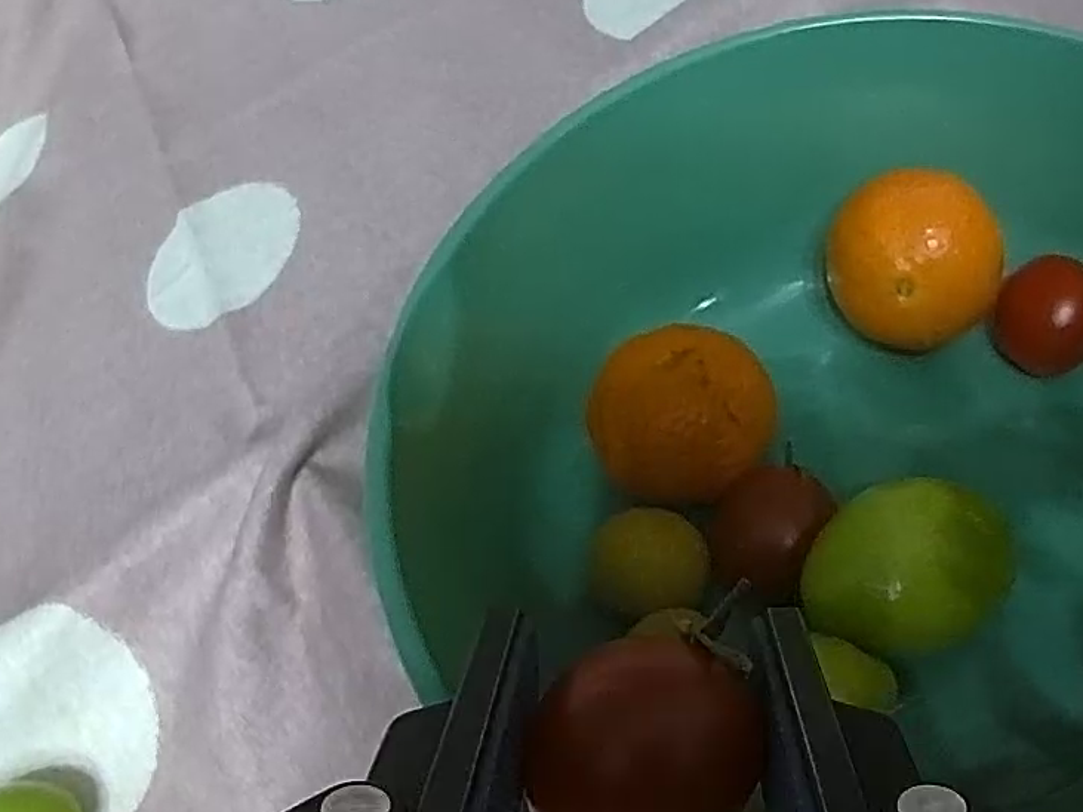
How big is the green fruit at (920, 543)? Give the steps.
Physical size: about 3.7 cm
Endpoints: (878, 654), (944, 481)
Size in the image = sqrt((944 - 878)^2 + (654 - 481)^2) = 185 px
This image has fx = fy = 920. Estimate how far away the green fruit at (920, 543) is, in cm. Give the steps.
Depth = focal length * physical size / size in the image = 920 * 3.7 / 185 = 18.4 cm
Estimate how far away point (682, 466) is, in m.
0.202
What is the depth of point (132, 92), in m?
0.371
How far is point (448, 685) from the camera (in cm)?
12.7
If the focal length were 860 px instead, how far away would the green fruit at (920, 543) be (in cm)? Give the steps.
Depth = focal length * physical size / size in the image = 860 * 3.7 / 185 = 17.2 cm
